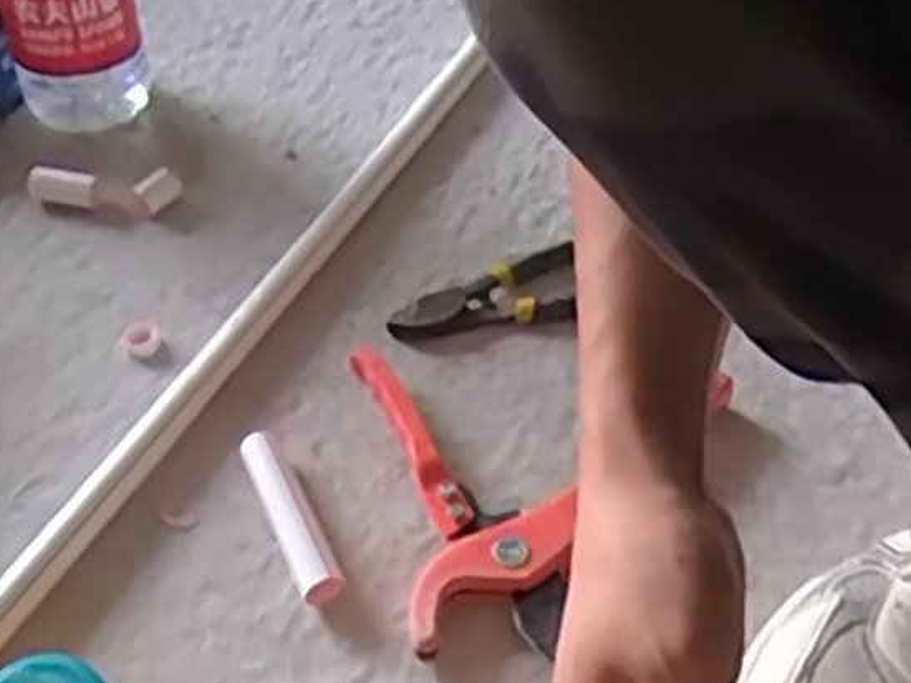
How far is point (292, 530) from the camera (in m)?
0.571
